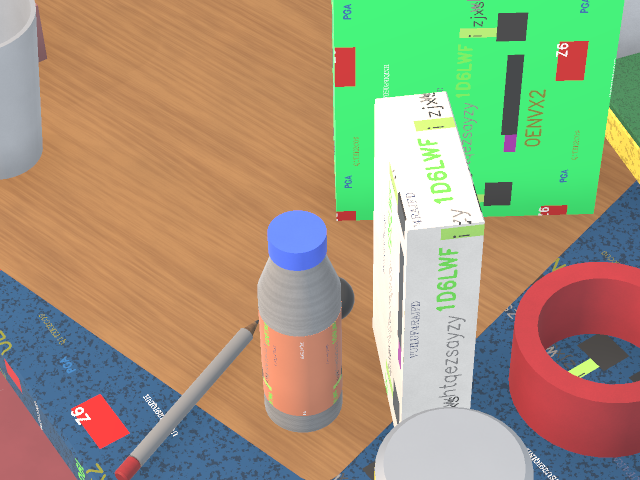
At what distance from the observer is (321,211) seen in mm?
1046

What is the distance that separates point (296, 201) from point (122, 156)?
0.121 meters

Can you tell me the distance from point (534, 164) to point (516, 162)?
0.44 inches

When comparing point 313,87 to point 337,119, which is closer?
point 337,119

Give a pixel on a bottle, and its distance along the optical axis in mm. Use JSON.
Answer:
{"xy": [300, 325], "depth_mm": 862}

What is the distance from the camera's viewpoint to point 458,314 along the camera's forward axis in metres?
0.835

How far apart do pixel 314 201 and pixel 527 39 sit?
188 mm

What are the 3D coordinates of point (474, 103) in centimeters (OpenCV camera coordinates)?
(9.0, -7.9, 97.1)

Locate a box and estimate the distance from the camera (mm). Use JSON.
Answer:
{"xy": [424, 255], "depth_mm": 800}

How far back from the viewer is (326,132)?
1096mm

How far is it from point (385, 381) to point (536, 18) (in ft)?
0.721

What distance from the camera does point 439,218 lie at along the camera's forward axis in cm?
79.0

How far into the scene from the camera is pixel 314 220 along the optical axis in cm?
84.8

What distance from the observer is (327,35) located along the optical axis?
3.821ft

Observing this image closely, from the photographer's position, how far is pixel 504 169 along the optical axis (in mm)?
1010

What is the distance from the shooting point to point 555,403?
0.896 meters

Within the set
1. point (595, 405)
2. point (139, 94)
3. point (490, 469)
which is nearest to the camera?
point (490, 469)

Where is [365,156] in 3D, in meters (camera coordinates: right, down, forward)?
(0.027, -0.050, 1.000)

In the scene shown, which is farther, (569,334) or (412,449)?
(569,334)
